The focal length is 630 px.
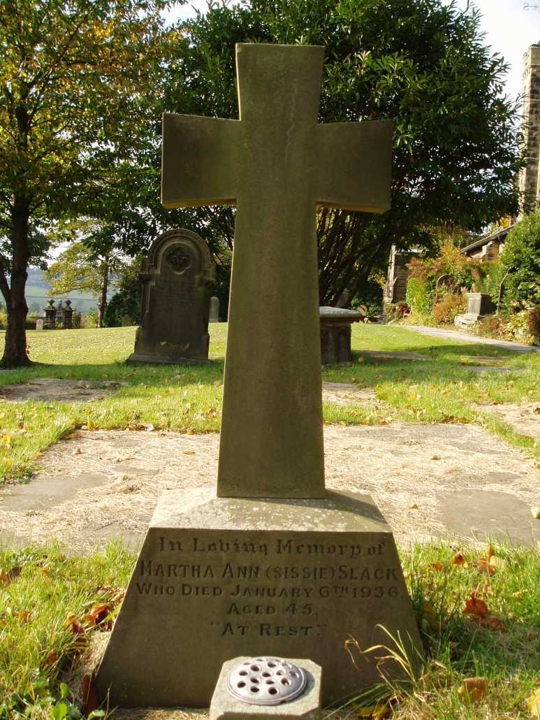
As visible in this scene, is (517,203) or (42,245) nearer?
(517,203)

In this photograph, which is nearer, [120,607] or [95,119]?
[120,607]

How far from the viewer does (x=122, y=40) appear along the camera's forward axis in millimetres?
11352

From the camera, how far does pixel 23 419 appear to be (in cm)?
602

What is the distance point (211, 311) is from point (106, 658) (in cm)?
3003

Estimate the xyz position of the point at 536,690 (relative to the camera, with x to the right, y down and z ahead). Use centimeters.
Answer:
(84, 104, 196)

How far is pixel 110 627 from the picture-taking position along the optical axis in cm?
244

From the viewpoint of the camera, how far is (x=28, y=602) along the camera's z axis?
7.88ft

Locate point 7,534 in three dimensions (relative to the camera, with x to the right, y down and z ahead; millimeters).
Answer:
(-1362, 904, 3244)

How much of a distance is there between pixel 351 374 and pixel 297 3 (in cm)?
713

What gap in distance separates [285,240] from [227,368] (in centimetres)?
55

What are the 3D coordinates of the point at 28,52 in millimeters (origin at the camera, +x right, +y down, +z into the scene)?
(-4153, -5302, 10781)

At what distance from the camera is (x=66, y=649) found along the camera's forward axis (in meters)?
2.21

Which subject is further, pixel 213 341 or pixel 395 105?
pixel 213 341

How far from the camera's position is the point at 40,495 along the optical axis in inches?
153

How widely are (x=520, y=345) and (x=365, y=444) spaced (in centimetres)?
1273

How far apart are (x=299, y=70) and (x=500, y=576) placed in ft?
7.48

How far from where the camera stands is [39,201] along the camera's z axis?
11977 millimetres

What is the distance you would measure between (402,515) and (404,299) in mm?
33629

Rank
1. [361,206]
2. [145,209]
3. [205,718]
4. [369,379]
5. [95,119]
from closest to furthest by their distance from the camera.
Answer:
[205,718], [361,206], [369,379], [95,119], [145,209]

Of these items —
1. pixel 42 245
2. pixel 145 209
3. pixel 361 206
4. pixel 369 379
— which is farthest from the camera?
pixel 42 245

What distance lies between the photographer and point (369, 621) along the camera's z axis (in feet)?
7.36

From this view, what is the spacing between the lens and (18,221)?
39.5 feet
